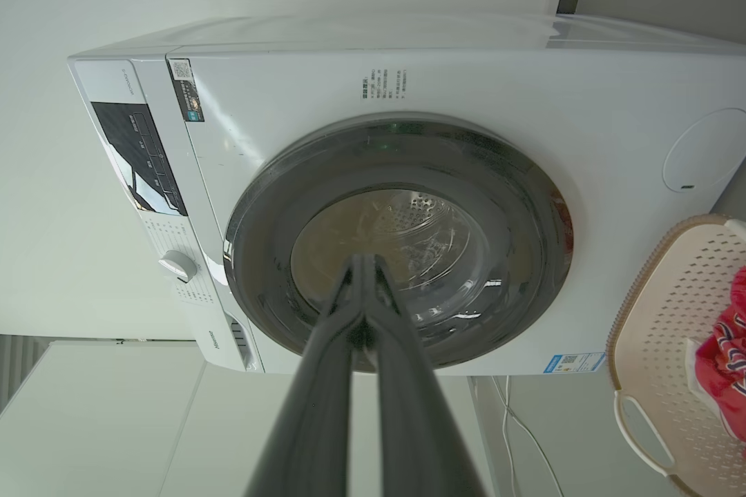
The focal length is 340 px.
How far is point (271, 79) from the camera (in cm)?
35.9
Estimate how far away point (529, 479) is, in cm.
107.3
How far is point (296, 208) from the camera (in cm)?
42.8
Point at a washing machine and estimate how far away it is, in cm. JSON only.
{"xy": [489, 147], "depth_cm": 36.1}
